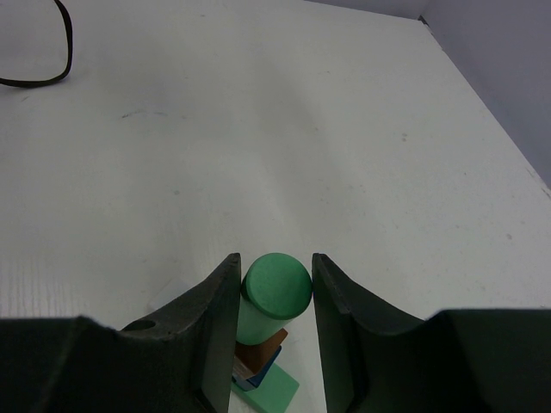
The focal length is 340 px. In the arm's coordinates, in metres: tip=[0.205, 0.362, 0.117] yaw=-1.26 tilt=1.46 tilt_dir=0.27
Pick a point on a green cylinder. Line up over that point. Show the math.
Green cylinder: pixel (276, 288)
Going straight down, the gripper lands at: (279, 252)
Gap right in the picture ≈ -0.002 m
Gap up in the picture ≈ -0.017 m
Picture right, in the arm's axes = (cos(yaw), sin(yaw)) = (cos(-1.26), sin(-1.26)) = (0.306, -0.952)
Picture up, in the arm's axes = (-sin(yaw), cos(yaw)) = (0.952, 0.306)
Move = gap right × picture right + gap up × picture up = -0.002 × (0.306, -0.952) + (-0.017) × (0.952, 0.306) = (-0.017, -0.003) m
New position = tip + move = (0.205, 0.362) + (-0.017, -0.003) = (0.188, 0.359) m
Length of the move = √((-0.017)² + (-0.003)²) = 0.017 m
Already lined up (within 0.02 m)? 0.017 < 0.02, so yes
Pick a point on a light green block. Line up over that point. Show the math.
Light green block: pixel (272, 397)
Going straight down, the gripper lands at: (279, 252)
Gap right in the picture ≈ 0.038 m (as if seen from straight overhead; perspective puts the point's pixel left of the landing spot)
Gap up in the picture ≈ -0.047 m
Picture right, in the arm's axes = (cos(yaw), sin(yaw)) = (cos(-1.26), sin(-1.26)) = (0.306, -0.952)
Picture up, in the arm's axes = (-sin(yaw), cos(yaw)) = (0.952, 0.306)
Move = gap right × picture right + gap up × picture up = 0.038 × (0.306, -0.952) + (-0.047) × (0.952, 0.306) = (-0.033, -0.051) m
New position = tip + move = (0.205, 0.362) + (-0.033, -0.051) = (0.172, 0.311) m
Length of the move = √((-0.033)² + (-0.051)²) = 0.061 m
Already lined up (within 0.02 m)? 0.061 ≥ 0.02, so no
